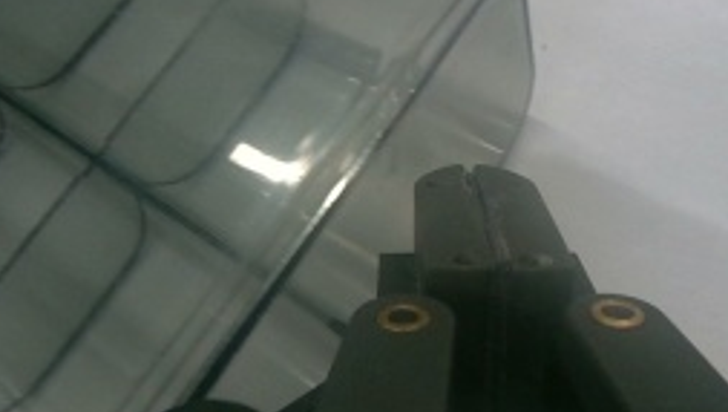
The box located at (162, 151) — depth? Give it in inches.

around 6.3 inches

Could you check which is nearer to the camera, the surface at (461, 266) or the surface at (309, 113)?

the surface at (461, 266)

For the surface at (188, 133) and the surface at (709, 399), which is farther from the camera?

the surface at (188, 133)

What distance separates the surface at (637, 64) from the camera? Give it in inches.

around 5.1 inches

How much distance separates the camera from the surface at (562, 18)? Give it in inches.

around 5.5 inches

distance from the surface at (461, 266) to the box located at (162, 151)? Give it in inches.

around 4.1 inches

